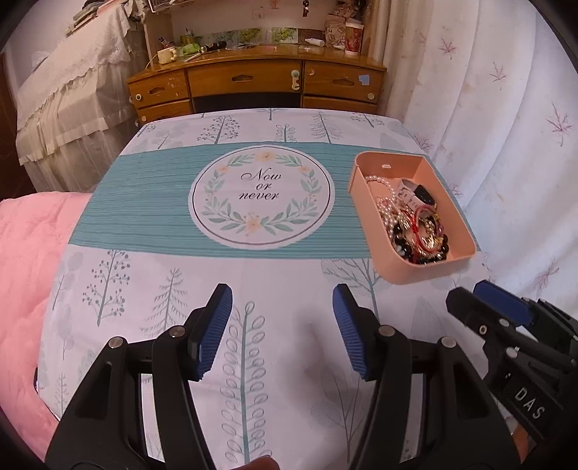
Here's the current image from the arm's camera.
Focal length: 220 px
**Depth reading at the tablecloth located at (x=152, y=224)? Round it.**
27 cm.

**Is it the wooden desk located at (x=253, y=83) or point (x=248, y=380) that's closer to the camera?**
Point (x=248, y=380).

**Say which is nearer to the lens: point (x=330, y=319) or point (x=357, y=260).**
Point (x=330, y=319).

